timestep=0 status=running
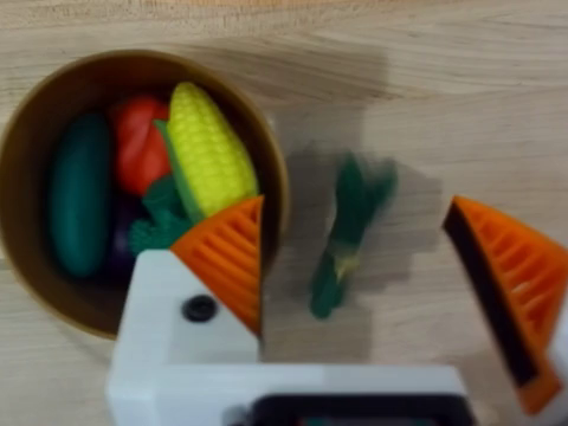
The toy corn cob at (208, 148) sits 19.0 centimeters from the camera.
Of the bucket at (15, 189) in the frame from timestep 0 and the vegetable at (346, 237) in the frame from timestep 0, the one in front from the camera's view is the bucket.
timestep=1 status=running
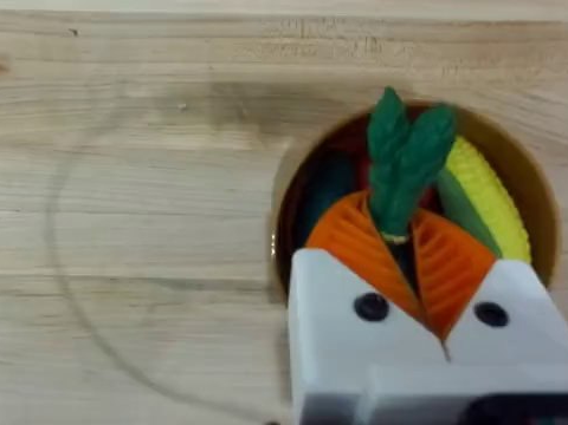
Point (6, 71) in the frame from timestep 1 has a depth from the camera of 29.0 centimeters.
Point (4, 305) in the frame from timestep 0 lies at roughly 27.6 centimeters from the camera.
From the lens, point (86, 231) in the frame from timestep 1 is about 29.3 centimeters away.
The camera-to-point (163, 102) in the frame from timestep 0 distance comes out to 22.7 centimeters.
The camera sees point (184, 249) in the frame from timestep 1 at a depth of 29.4 centimeters.
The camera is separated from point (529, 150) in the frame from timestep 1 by 29.4 centimeters.
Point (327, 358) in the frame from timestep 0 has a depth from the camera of 30.3 centimeters.
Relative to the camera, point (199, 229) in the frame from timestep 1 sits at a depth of 29.4 centimeters.
